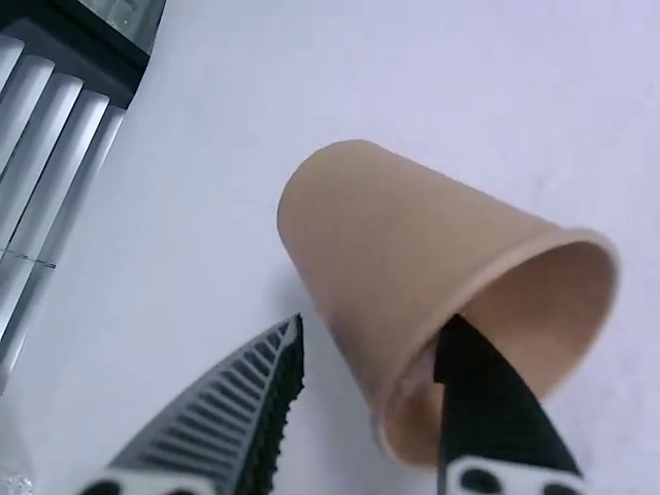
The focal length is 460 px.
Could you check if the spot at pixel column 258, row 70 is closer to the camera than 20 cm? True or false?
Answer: False.
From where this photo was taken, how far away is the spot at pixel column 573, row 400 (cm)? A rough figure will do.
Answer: About 14 cm.
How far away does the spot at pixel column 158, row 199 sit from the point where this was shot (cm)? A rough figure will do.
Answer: About 31 cm.
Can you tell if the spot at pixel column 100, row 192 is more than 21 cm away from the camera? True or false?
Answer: True.
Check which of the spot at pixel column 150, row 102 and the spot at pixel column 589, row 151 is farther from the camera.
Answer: The spot at pixel column 150, row 102.
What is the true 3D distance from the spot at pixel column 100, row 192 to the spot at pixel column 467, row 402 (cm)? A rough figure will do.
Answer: About 35 cm.
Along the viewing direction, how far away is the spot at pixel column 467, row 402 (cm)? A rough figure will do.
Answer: About 9 cm.
